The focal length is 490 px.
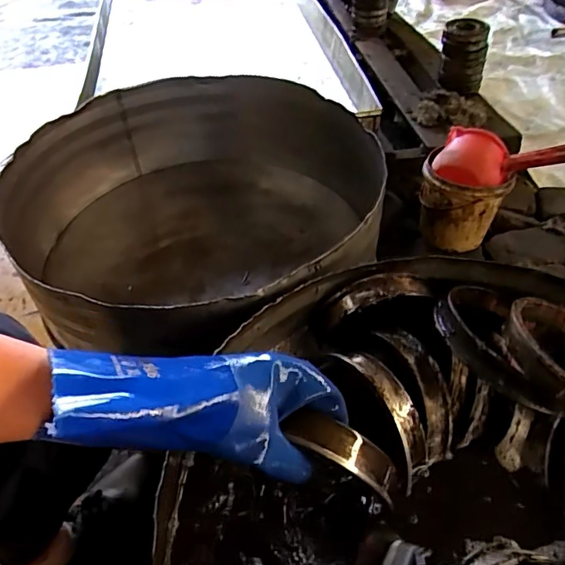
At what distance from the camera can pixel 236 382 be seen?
368mm

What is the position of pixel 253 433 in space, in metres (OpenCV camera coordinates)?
(-0.021, 0.110, 0.358)

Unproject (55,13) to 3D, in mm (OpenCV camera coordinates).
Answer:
(-997, -1179, 2149)

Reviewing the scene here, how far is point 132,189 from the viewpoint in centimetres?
101.6

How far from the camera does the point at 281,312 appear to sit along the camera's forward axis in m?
0.568

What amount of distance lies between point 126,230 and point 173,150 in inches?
8.50

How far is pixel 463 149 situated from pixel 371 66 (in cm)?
63.4

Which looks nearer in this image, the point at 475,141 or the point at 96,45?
the point at 475,141

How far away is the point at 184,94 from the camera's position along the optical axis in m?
0.986

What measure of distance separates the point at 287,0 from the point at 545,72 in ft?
3.122

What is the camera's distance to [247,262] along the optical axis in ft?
2.831

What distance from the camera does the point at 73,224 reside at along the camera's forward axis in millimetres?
927

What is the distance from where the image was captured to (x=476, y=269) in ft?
1.937

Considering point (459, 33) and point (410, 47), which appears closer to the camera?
point (459, 33)

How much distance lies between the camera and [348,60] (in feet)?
4.296

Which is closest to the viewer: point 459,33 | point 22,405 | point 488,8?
point 22,405

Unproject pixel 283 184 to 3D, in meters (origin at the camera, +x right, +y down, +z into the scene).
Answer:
(0.003, -0.203, 1.017)

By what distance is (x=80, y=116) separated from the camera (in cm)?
87.2

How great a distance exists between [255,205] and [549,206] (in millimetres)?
711

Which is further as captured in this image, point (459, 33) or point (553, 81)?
point (553, 81)

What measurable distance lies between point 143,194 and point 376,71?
83.3cm

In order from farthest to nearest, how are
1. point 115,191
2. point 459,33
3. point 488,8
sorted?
point 488,8 > point 459,33 > point 115,191

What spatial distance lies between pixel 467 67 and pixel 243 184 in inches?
28.33
